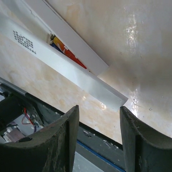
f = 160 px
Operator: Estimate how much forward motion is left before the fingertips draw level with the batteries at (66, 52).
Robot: About 1.5in along the axis.
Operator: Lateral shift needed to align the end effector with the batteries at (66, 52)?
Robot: My estimate is 1.2in to the left.
